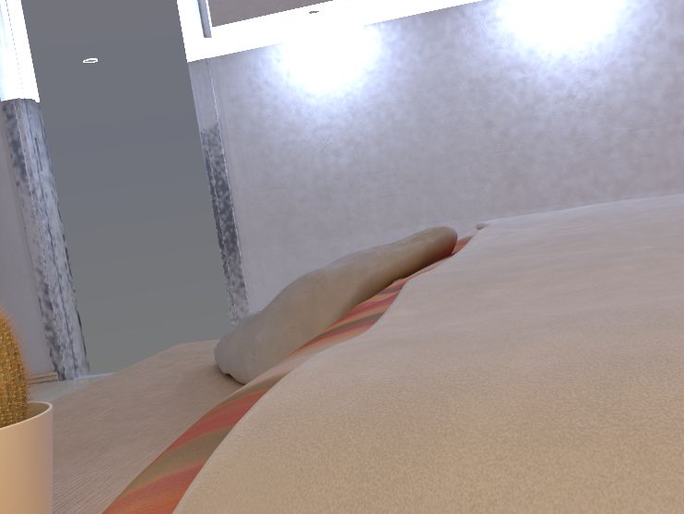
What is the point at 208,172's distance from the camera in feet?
11.7

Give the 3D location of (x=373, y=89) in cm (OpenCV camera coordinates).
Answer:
(13, -68, 335)

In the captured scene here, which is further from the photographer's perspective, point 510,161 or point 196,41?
point 196,41

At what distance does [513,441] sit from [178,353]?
1742mm

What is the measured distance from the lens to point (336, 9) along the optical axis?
3279 mm

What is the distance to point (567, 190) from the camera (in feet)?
10.5

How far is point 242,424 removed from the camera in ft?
1.31

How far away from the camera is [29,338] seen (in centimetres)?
387

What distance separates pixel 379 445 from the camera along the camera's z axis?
357 millimetres

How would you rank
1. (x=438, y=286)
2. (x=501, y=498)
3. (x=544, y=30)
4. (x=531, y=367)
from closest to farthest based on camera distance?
(x=501, y=498), (x=531, y=367), (x=438, y=286), (x=544, y=30)

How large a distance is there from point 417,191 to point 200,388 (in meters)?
1.98

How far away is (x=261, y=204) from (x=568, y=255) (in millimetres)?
2741

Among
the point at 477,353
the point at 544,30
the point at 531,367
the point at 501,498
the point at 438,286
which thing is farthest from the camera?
the point at 544,30

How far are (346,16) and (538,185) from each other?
3.40 feet

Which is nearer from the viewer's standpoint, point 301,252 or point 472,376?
point 472,376

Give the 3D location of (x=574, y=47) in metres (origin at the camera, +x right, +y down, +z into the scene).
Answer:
(0.89, -0.80, 3.14)

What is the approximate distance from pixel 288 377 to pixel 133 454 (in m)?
0.74

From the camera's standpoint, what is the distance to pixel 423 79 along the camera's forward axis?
3.30 m

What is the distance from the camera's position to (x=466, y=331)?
19.5 inches

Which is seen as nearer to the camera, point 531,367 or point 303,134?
point 531,367

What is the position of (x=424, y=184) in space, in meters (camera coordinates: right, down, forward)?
(0.34, -0.30, 3.33)

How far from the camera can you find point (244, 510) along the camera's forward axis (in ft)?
1.14

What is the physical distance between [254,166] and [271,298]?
0.57 metres
